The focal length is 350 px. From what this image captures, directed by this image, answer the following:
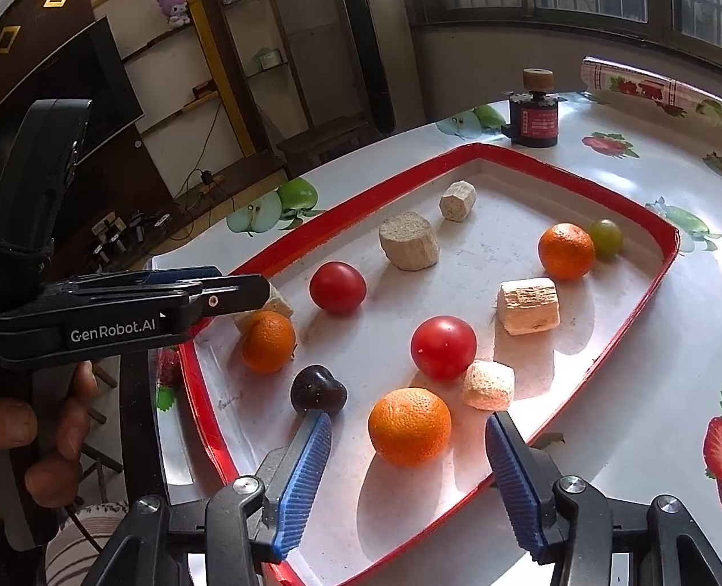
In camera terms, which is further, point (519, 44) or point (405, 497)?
point (519, 44)

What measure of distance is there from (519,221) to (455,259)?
65mm

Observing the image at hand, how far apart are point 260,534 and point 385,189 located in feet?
0.841

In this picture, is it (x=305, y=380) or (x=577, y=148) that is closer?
(x=305, y=380)

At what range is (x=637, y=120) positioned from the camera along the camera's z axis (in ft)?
1.209

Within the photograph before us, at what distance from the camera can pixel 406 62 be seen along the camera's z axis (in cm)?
163.3

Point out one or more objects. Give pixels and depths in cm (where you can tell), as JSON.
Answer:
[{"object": "red-rimmed tray", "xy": [618, 327]}, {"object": "green grape", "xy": [606, 239], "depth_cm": 18.4}, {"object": "dark plum", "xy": [316, 389], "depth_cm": 16.0}]

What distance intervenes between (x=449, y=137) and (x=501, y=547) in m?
0.390

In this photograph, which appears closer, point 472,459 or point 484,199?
point 472,459

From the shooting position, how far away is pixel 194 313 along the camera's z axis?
13.6 centimetres

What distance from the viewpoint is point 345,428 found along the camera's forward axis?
0.542ft

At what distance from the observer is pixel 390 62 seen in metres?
1.580

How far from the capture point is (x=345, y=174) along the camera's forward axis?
0.344 m

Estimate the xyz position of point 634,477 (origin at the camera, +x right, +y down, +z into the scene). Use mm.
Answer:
(121, 81, 104)

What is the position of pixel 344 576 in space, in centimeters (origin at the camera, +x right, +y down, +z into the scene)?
(-1.2, 12.0, 11.4)

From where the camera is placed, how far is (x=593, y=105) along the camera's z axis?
41.9 centimetres

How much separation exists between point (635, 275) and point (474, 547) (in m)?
0.194

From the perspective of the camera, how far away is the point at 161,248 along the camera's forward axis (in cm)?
153.0
